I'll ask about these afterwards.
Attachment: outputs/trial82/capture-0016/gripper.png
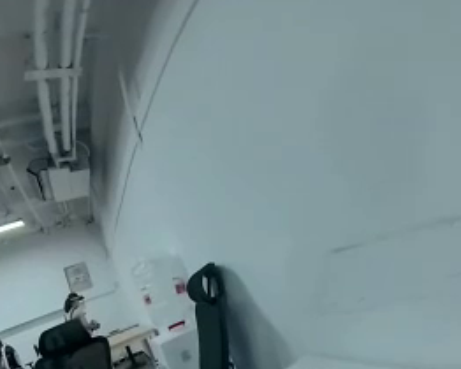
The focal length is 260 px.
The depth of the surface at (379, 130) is 0.51 meters.
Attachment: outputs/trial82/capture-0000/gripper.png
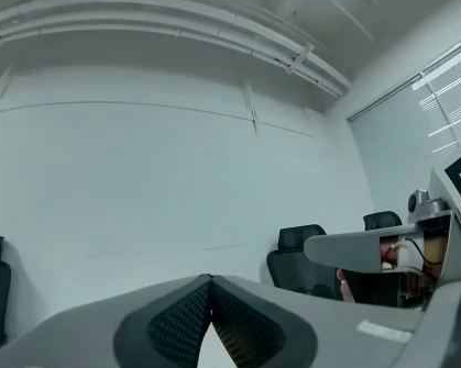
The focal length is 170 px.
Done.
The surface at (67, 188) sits 0.74 meters from the camera.
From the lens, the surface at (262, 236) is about 1.21 meters away.
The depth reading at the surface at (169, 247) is 0.91 meters.
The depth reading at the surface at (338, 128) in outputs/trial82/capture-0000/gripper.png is 2.16 meters.
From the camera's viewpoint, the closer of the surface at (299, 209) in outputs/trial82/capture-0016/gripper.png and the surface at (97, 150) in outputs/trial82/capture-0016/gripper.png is the surface at (299, 209) in outputs/trial82/capture-0016/gripper.png.
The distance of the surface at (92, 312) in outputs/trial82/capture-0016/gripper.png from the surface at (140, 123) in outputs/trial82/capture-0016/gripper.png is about 3.95 meters.
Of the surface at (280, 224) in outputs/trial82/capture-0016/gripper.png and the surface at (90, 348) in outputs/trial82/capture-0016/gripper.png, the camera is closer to the surface at (280, 224) in outputs/trial82/capture-0016/gripper.png.
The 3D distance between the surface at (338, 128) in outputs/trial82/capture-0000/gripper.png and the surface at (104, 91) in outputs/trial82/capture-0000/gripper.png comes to 2.79 meters.
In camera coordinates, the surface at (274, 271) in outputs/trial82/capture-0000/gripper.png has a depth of 1.03 meters.
